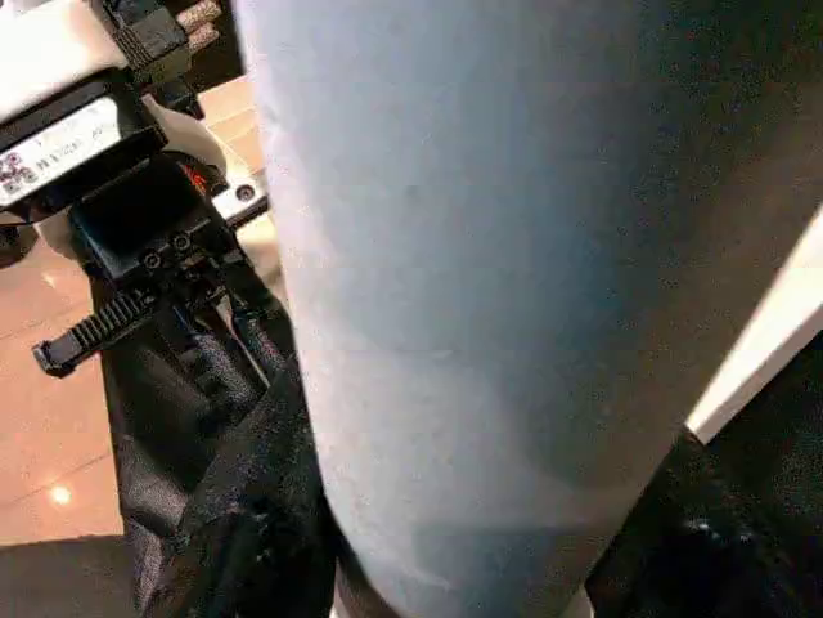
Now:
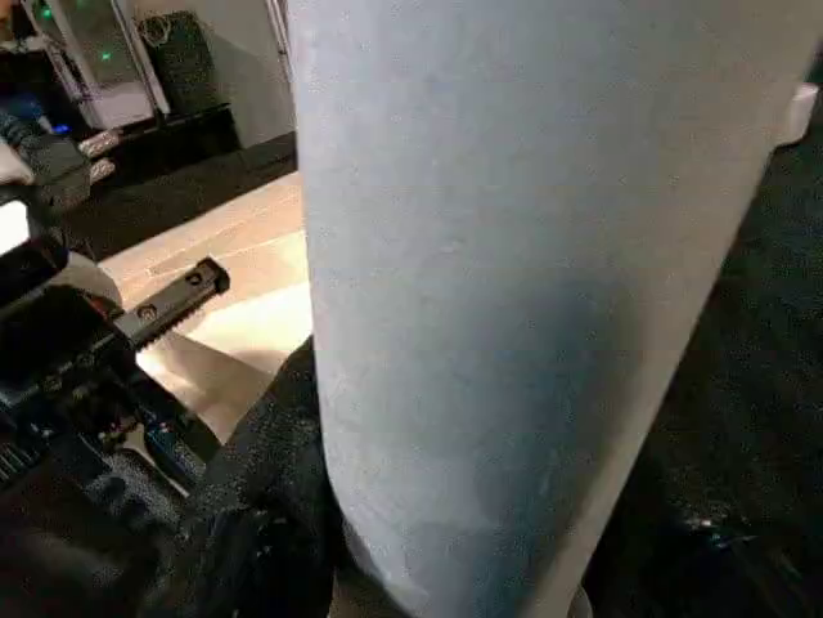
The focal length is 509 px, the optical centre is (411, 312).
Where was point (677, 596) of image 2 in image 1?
on the gripper
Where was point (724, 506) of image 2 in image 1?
on the gripper
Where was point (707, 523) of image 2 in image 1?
on the gripper
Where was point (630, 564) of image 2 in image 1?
on the gripper
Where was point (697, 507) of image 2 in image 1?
on the gripper
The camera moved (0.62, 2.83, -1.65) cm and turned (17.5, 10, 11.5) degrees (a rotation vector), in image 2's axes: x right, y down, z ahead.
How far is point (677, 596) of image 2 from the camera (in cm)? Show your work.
Match in image 1: it moves with the camera, so can't triangulate
Depth ≈ 6.3 cm
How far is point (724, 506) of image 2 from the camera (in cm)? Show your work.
Match in image 1: it moves with the camera, so can't triangulate
Depth ≈ 6.5 cm
